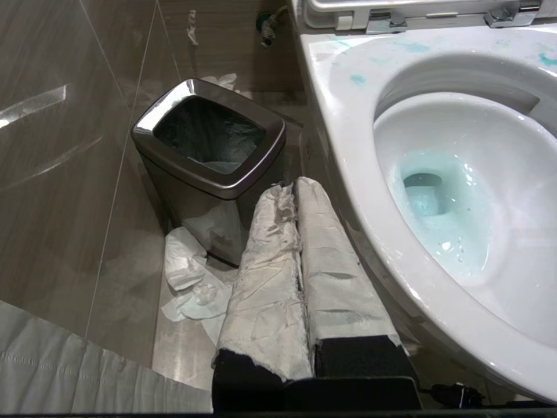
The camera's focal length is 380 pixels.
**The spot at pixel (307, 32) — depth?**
Close to 534 millimetres.

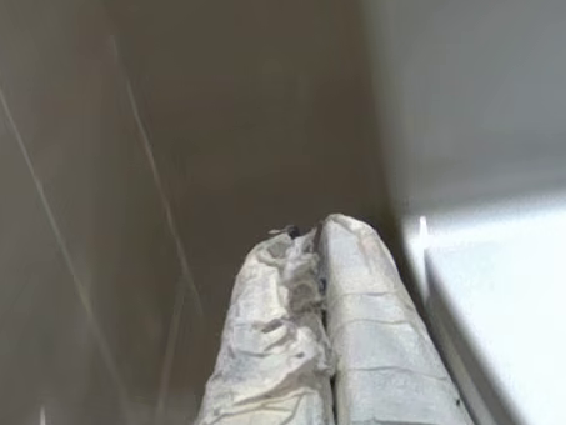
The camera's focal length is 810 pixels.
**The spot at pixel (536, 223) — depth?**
Close to 689 millimetres.

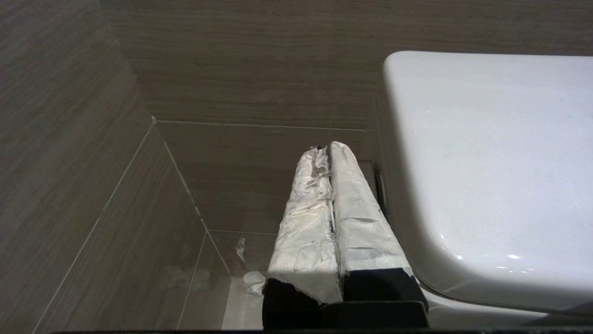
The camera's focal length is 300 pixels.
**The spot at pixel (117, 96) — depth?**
Close to 349 millimetres.

